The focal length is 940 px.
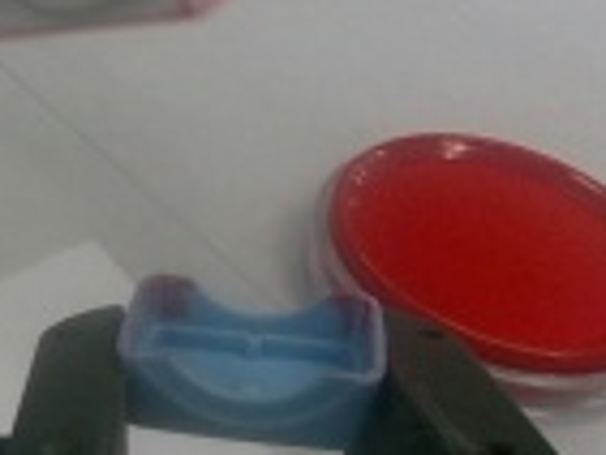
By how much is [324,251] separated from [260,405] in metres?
0.13

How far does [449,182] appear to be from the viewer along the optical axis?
0.748 feet

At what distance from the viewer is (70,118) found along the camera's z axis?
0.24 meters

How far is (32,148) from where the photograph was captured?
0.742 feet

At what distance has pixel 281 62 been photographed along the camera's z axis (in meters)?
0.28

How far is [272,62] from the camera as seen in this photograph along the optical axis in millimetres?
284

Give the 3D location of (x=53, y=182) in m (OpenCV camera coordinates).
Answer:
(-0.059, -0.011, 0.218)

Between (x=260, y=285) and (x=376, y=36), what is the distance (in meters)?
0.13

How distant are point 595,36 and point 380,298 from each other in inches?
7.26

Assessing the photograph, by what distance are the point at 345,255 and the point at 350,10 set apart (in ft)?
0.46

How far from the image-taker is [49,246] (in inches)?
7.88

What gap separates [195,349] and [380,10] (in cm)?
26.2

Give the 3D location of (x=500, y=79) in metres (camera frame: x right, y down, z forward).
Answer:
(0.058, -0.044, 0.302)

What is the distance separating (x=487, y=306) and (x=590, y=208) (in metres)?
0.05

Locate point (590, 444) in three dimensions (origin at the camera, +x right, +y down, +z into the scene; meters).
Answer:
(0.056, 0.043, 0.190)

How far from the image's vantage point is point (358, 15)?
318mm

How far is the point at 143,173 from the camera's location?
228 millimetres

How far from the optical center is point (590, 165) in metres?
0.27
